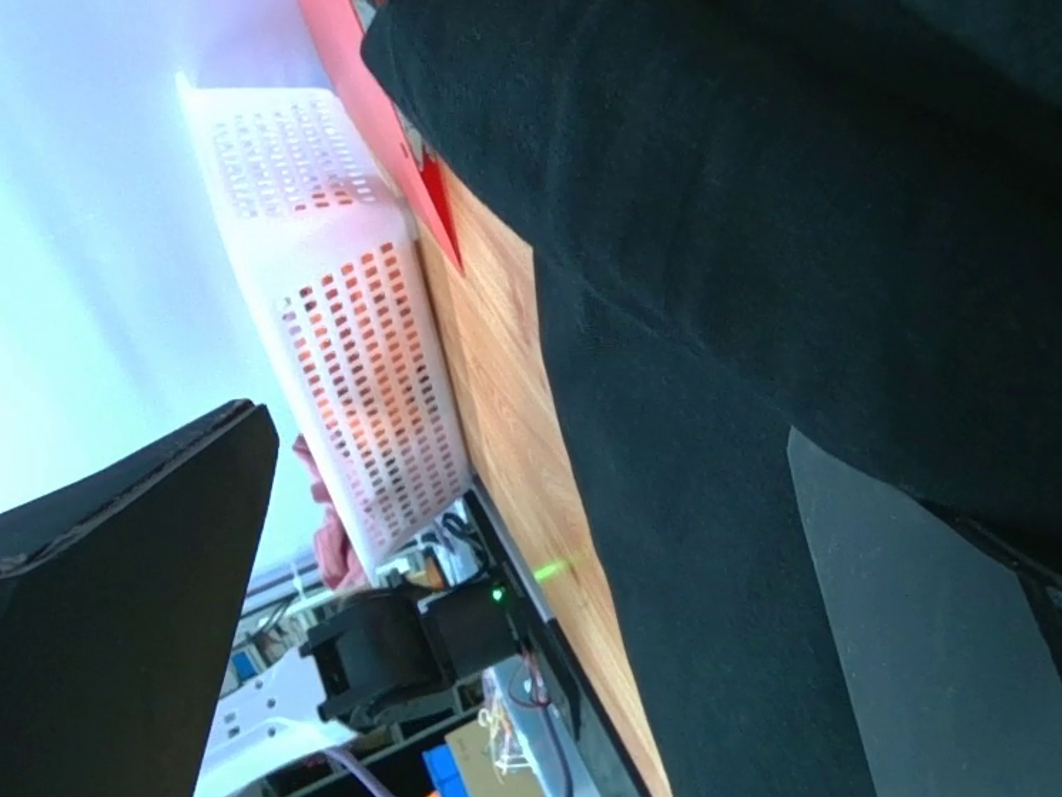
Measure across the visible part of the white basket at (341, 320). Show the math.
Physical size ≈ 34.7 cm
Opposite edges: (265, 87), (426, 529)
Size in the image = √((426 − 265)² + (529 − 87)²) = 470 px
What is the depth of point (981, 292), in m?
0.094
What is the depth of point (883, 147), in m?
0.106
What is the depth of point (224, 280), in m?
0.781
